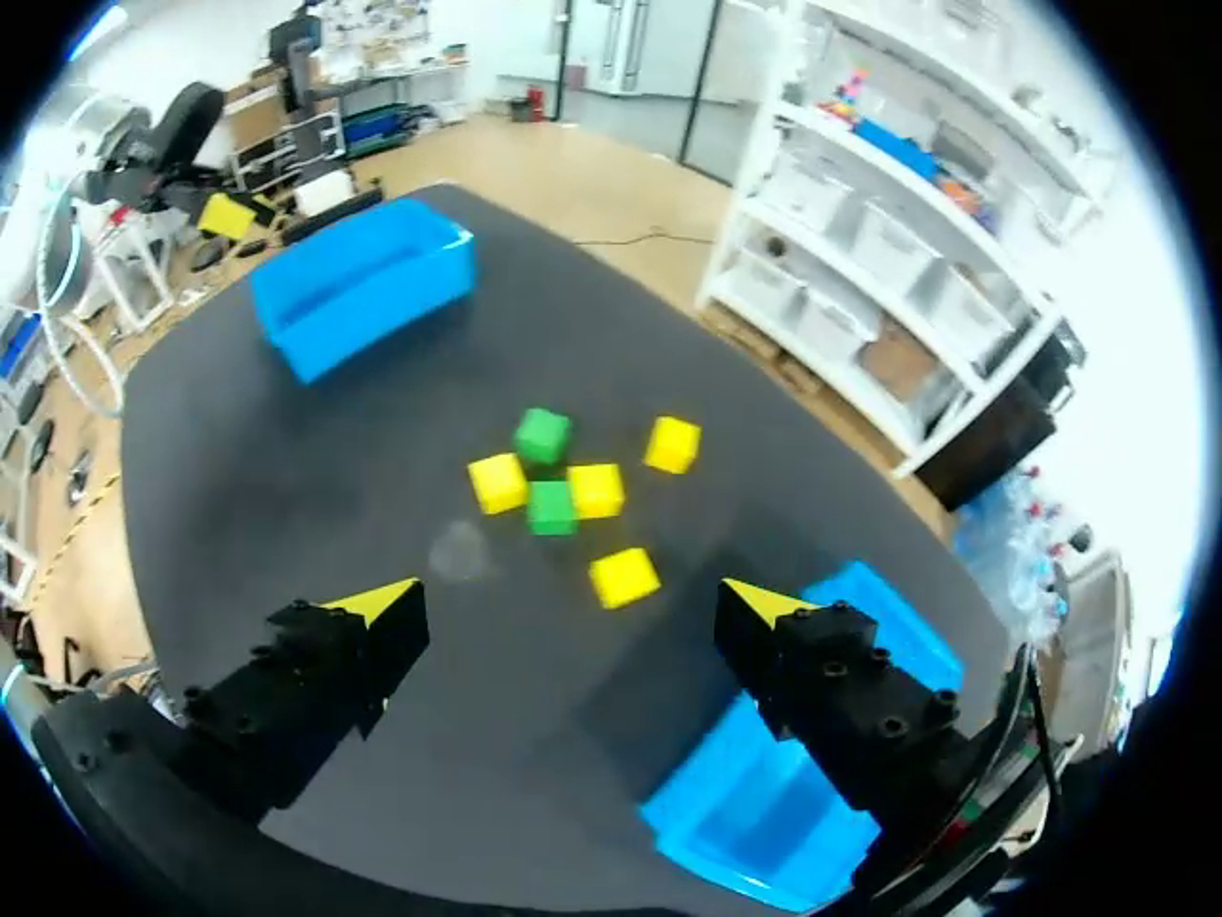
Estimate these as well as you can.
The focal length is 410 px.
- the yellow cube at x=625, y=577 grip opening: 0.04 m
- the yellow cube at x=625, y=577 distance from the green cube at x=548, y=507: 0.07 m
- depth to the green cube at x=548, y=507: 0.27 m
